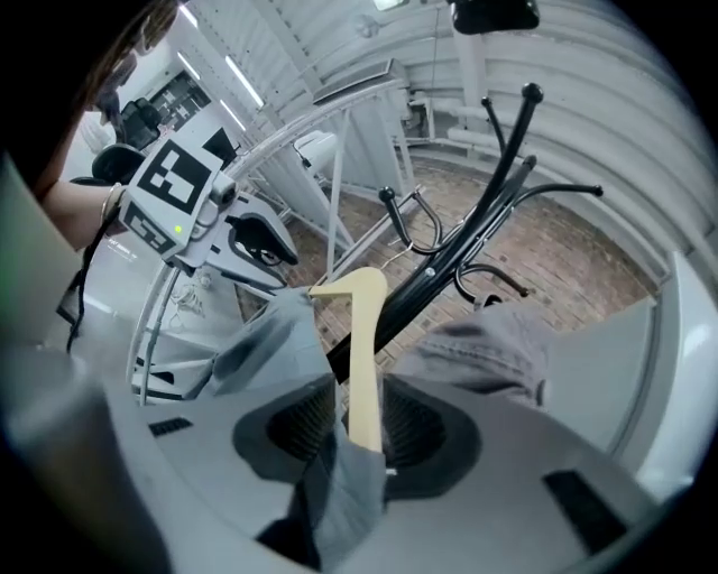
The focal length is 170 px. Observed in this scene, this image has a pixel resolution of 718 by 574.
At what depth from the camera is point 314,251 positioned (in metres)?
1.100

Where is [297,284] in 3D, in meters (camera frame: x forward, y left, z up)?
(1.026, 0.389, 0.025)

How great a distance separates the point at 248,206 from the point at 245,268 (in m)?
0.072

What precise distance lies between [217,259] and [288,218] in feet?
4.849

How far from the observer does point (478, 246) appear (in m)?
0.215

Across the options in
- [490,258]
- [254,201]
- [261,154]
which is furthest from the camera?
[490,258]

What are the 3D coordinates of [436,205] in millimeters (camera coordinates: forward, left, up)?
(903, -459, 493)

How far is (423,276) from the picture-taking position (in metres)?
0.225

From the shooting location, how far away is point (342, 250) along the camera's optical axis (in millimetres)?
878

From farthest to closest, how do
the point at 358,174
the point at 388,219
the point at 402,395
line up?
the point at 358,174 > the point at 388,219 > the point at 402,395

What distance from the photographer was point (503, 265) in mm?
630

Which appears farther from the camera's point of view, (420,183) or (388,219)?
(420,183)

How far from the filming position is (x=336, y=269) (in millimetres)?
836

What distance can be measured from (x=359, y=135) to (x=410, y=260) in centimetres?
69.8

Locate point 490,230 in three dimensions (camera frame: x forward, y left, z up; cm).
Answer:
(21.6, -20.1, 8.9)

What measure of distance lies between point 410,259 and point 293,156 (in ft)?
2.179

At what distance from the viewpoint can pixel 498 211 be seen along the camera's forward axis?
216 mm

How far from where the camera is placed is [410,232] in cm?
89.3

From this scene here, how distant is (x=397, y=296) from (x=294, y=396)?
18.9 cm

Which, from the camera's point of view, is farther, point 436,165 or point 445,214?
point 436,165

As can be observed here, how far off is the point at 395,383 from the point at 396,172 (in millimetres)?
941

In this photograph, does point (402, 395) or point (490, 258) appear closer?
point (402, 395)

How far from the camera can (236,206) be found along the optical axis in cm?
15.2
